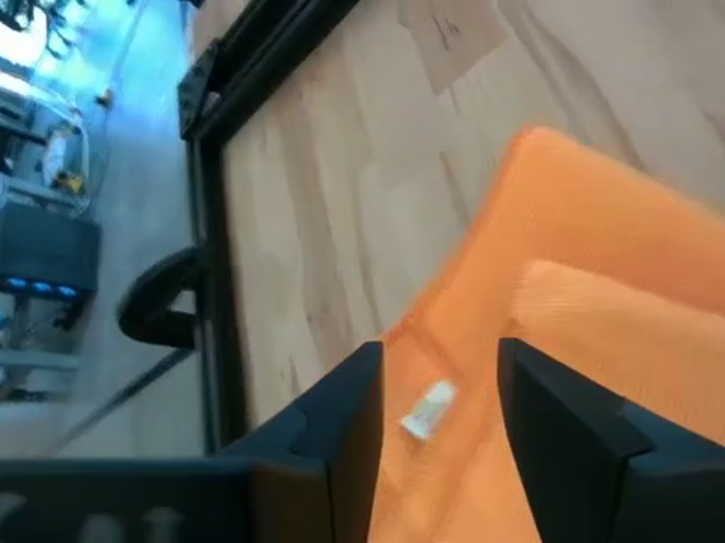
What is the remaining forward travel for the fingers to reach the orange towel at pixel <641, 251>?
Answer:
around 0.059 meters
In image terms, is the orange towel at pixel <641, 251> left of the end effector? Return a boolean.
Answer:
false
